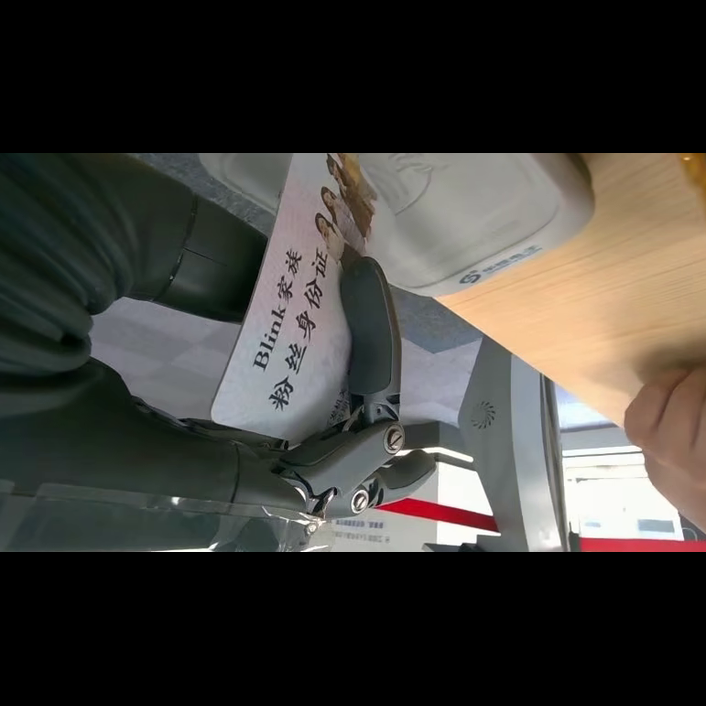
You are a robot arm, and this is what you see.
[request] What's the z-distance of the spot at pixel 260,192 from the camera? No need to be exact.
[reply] ~14 centimetres
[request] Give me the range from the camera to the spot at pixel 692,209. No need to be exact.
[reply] ~16 centimetres
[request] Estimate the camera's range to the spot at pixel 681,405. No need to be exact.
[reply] ~27 centimetres
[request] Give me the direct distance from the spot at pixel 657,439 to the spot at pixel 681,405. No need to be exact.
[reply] ~3 centimetres
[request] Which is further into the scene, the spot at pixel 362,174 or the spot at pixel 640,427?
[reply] the spot at pixel 640,427
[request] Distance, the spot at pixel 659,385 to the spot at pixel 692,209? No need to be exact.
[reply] ~18 centimetres
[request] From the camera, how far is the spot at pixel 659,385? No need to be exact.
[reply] ~29 centimetres
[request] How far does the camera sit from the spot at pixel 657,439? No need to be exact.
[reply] ~28 centimetres
